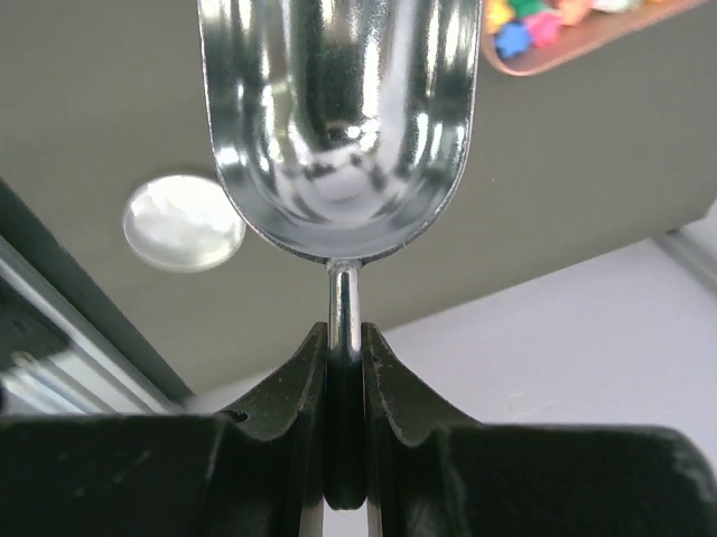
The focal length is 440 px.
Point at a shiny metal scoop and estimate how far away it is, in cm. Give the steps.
Pixel: (336, 111)
Edges: (223, 183), (457, 183)
Span in the image = 457 − 223 = 234 px
True span ≈ 6.6 cm
Distance = focal length × true span / span in the image = 440 × 6.6 / 234 = 12.4 cm
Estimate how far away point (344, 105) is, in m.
0.12
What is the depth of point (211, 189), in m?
0.32
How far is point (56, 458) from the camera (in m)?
0.03
